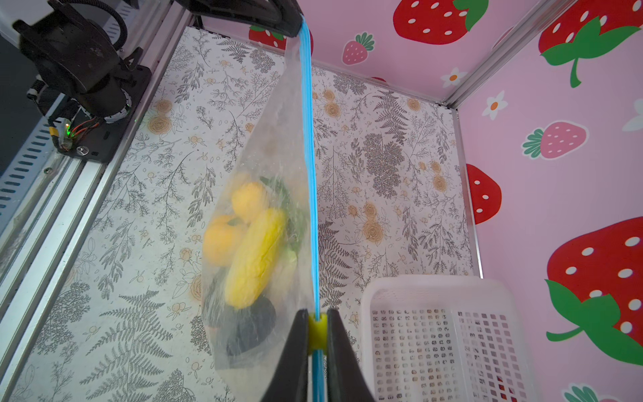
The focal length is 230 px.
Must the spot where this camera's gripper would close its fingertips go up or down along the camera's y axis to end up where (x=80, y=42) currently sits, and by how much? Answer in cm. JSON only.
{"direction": "up", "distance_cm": 23.6}

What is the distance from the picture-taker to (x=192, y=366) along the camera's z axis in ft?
1.046

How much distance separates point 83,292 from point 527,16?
930 mm

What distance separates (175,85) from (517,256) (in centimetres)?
75.9

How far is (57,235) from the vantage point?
331mm

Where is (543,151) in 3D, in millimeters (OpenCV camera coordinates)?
(439, -80, 438)

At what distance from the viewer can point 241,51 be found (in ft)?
1.729

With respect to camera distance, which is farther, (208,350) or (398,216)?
(398,216)

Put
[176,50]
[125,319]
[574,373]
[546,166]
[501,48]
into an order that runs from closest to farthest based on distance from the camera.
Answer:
1. [125,319]
2. [574,373]
3. [546,166]
4. [176,50]
5. [501,48]

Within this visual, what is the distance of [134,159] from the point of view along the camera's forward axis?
1.284 ft

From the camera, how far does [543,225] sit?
1.372ft

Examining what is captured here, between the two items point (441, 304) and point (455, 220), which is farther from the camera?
point (455, 220)

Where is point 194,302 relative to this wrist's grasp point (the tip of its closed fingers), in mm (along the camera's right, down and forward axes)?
(-188, 103, 250)

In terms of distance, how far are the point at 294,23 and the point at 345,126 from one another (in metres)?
0.378

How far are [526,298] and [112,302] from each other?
69.0cm

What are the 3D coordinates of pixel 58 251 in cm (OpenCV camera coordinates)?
(-37.4, 7.6, 32.5)

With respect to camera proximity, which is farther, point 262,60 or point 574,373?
point 262,60

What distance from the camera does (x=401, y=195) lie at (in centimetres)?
50.4

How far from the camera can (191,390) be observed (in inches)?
12.23

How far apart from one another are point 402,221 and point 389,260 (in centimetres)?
8.5

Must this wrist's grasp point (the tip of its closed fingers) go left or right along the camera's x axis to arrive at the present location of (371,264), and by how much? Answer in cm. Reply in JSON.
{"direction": "right", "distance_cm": 10.3}

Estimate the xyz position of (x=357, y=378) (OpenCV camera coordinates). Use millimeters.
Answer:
(11, 46, 61)

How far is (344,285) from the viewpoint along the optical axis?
408mm

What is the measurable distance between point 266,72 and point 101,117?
1.051 ft

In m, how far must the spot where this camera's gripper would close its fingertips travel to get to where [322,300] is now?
0.319

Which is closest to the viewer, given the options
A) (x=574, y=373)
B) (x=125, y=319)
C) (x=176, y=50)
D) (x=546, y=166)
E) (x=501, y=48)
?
(x=125, y=319)

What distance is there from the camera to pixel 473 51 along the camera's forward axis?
0.561 metres
